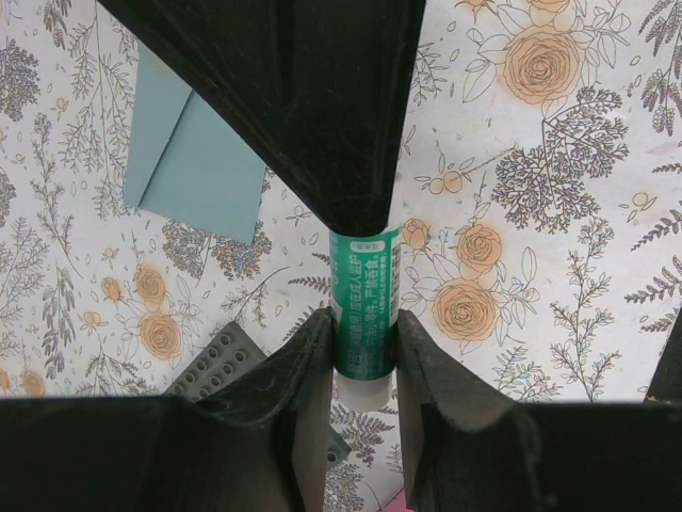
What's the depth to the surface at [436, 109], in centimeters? 27 centimeters
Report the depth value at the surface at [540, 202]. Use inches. 10 inches
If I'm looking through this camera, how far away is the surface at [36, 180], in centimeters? 38 centimeters
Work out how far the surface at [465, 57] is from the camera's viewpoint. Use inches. 10 inches
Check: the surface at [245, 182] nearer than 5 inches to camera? No
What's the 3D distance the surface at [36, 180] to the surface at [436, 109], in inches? 13 inches
